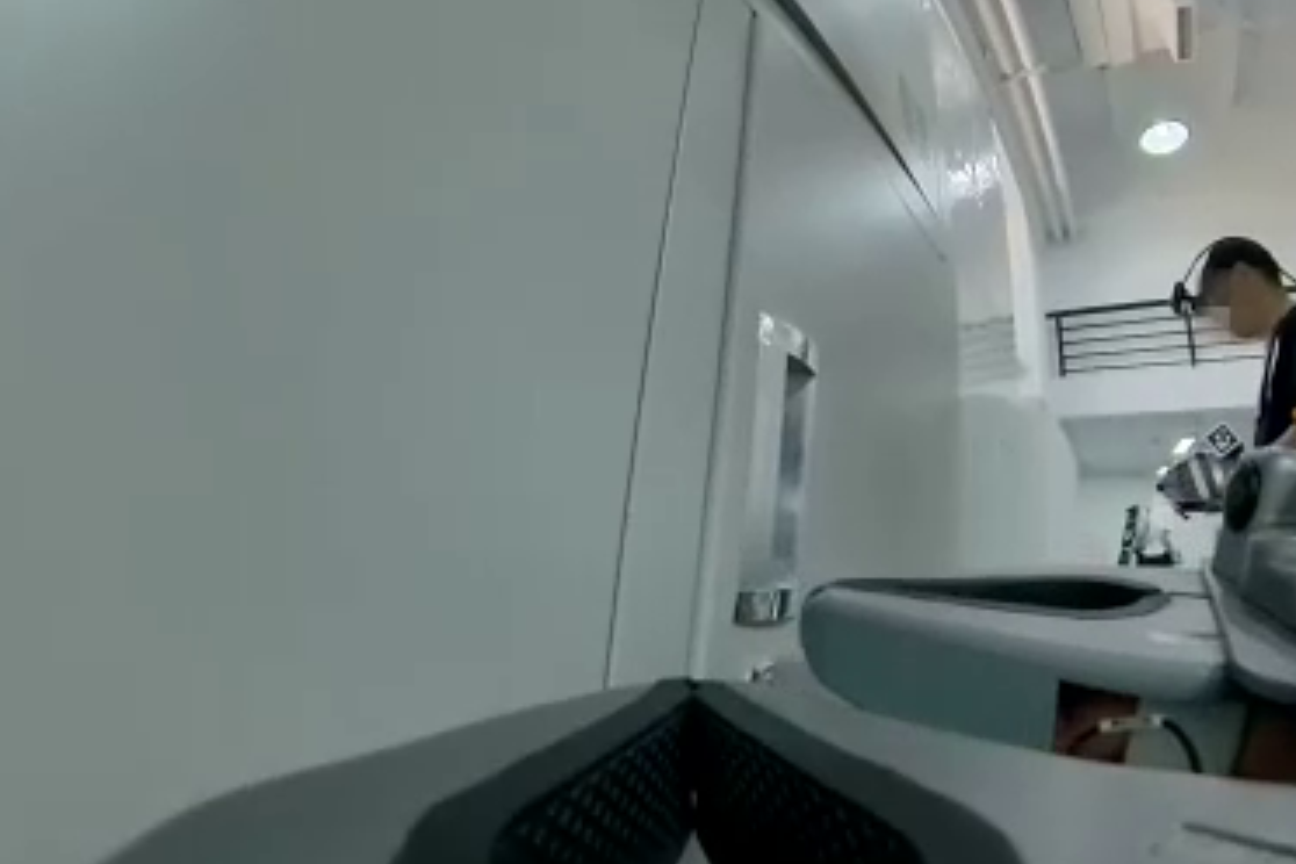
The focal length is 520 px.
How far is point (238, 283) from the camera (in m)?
0.073
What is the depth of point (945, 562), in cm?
35.3
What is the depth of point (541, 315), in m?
0.122
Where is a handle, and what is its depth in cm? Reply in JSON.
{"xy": [782, 350], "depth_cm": 19.8}
